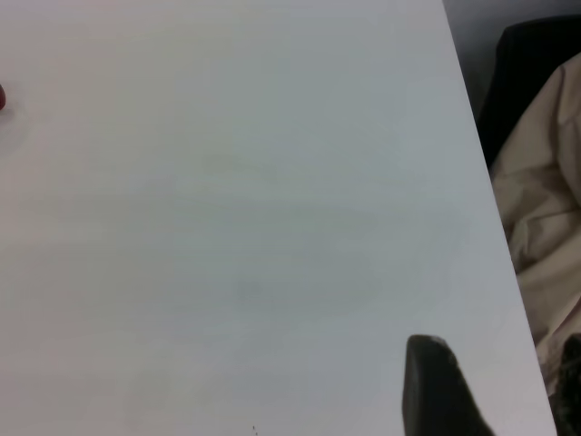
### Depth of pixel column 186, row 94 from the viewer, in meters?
approximately 0.569 m

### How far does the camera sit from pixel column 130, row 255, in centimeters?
approximately 47.3 cm

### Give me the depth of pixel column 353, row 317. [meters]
approximately 0.460 m

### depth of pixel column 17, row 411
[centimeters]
approximately 40.3 cm

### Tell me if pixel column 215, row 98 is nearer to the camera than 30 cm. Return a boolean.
false

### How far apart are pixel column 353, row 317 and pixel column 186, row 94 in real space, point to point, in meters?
approximately 0.286 m

